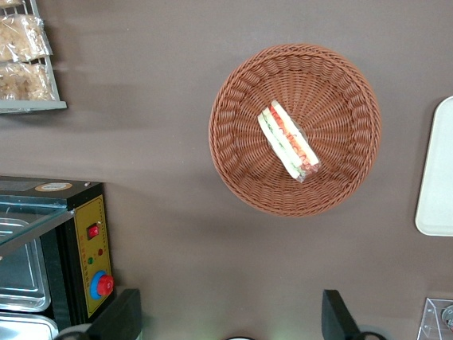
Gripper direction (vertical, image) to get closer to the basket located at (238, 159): up.
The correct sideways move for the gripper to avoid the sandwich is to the left.
